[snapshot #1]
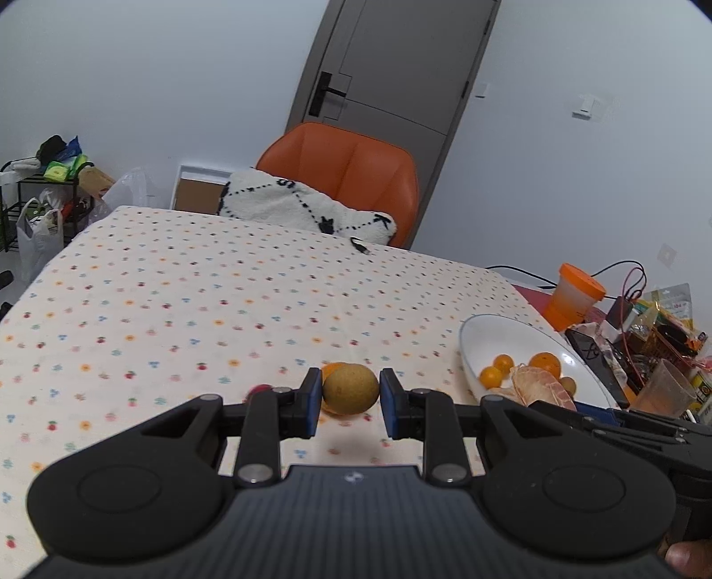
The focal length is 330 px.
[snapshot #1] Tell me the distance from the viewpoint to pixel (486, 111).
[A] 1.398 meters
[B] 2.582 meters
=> A
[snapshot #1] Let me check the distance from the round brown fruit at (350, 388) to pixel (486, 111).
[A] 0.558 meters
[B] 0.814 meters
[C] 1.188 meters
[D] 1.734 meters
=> D
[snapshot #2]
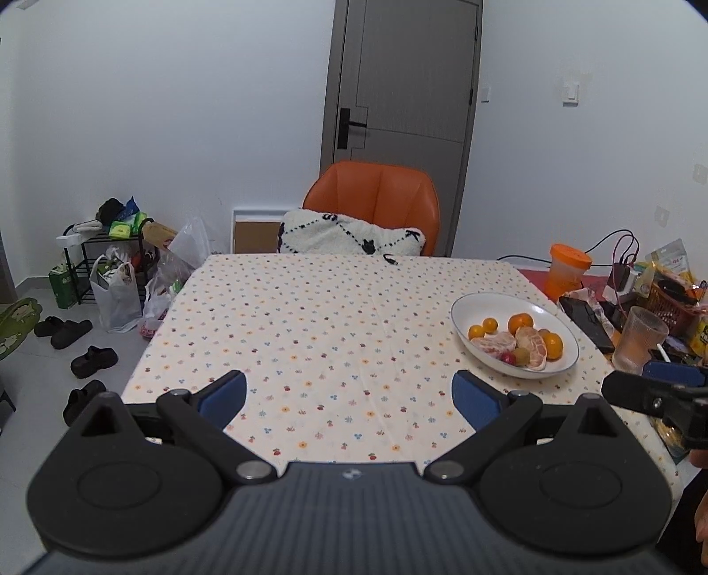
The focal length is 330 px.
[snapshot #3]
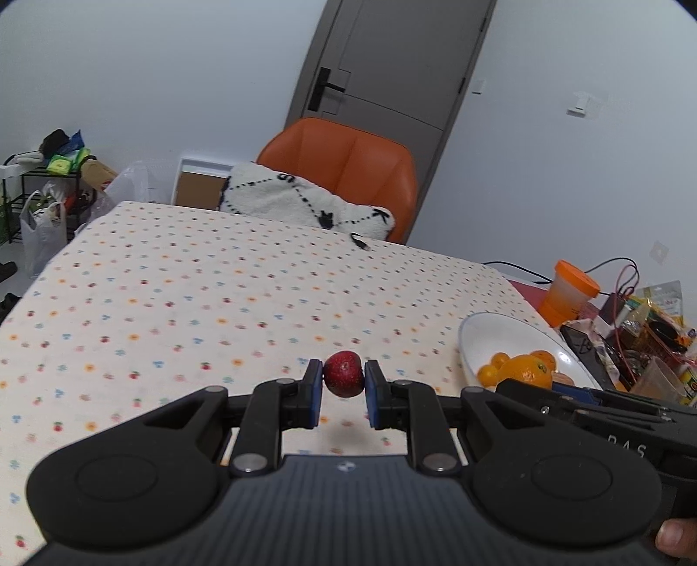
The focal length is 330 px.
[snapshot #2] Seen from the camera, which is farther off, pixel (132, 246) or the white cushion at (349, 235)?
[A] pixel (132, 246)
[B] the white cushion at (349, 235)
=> A
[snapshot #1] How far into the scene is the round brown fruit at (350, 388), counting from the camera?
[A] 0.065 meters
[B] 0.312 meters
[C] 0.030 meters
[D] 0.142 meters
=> D
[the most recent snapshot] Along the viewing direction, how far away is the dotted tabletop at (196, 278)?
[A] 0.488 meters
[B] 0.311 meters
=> B
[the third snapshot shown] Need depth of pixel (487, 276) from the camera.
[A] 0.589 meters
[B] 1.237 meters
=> A
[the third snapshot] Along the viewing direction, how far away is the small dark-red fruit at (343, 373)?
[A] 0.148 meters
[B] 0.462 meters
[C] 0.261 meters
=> A
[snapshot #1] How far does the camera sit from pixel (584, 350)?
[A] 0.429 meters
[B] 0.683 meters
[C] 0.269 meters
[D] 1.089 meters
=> A
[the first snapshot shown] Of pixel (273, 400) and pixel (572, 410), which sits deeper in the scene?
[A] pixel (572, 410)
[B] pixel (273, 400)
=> A
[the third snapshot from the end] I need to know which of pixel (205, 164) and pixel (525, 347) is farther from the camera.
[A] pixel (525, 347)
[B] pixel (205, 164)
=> B
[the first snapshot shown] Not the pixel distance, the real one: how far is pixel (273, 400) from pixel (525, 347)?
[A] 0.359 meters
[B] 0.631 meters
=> A
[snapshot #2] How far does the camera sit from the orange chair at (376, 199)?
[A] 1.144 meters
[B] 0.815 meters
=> A
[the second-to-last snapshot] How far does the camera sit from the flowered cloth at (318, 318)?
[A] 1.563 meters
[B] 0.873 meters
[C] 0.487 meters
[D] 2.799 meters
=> C
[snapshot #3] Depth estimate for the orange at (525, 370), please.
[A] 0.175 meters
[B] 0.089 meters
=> A
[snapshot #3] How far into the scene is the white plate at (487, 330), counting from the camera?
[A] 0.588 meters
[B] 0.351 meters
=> B
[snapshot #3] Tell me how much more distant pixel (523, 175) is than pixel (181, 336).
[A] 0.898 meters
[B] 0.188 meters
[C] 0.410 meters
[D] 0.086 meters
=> A
